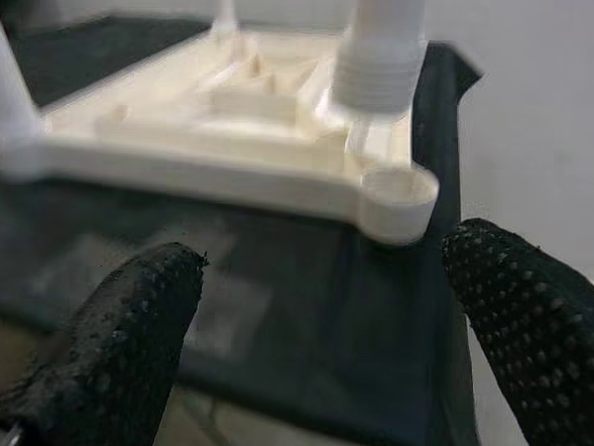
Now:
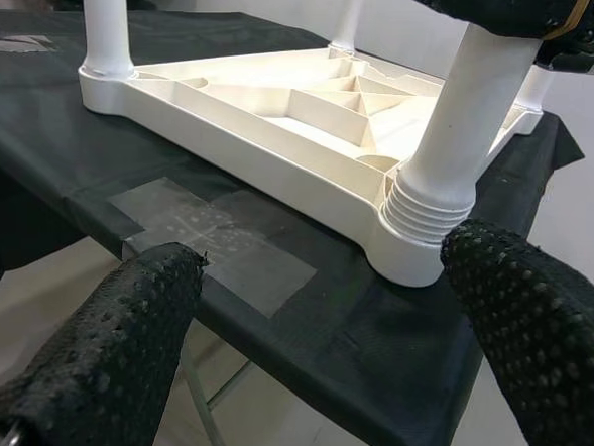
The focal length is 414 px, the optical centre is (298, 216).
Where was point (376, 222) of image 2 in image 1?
moved
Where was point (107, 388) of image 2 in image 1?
on the gripper
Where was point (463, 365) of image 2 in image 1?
[431, 336]
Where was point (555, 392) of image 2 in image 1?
on the gripper
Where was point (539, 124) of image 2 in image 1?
[436, 58]
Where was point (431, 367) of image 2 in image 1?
[403, 349]
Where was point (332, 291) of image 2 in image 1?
[290, 304]
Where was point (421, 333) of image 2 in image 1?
[385, 318]
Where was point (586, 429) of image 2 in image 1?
on the gripper
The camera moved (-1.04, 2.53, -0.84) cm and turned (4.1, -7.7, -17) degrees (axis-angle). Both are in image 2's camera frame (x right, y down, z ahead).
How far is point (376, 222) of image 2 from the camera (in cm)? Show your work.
Same point in image 1: it moved, so can't triangulate
Estimated depth ≈ 25.9 cm
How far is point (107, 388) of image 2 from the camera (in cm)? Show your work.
Same point in image 1: it moves with the camera, so can't triangulate
Estimated depth ≈ 5.8 cm
